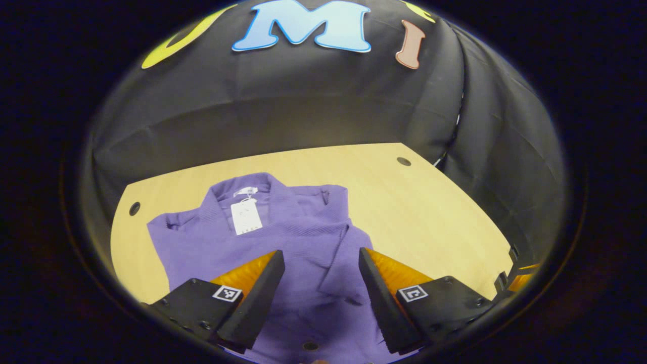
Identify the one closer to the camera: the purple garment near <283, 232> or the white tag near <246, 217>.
The purple garment.
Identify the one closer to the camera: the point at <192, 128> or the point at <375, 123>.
The point at <192, 128>.
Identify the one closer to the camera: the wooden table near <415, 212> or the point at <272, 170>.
The wooden table near <415, 212>.
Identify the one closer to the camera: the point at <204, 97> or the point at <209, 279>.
The point at <209, 279>.
